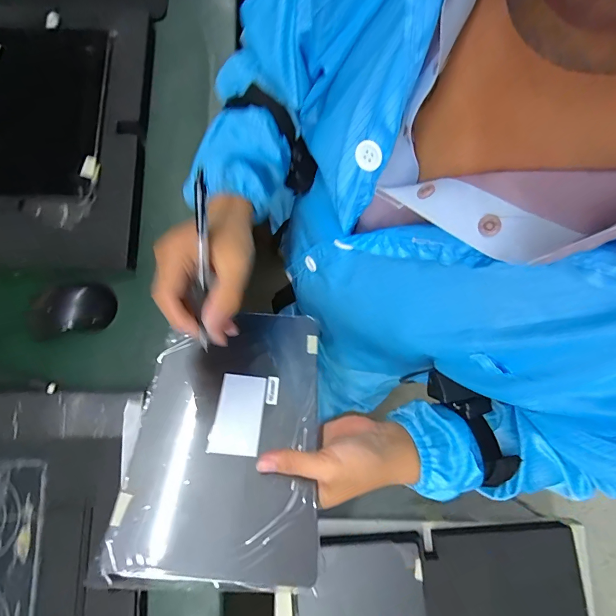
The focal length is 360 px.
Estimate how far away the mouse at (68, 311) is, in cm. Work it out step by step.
Edges: (28, 319), (118, 302)
Actual span ≈ 11.6 cm
Span in the image = √((118 - 28)² + (319 - 302)²) = 92 px
Depth = focal length · actual span / span in the image = 360 · 11.6 / 92 = 45.4 cm
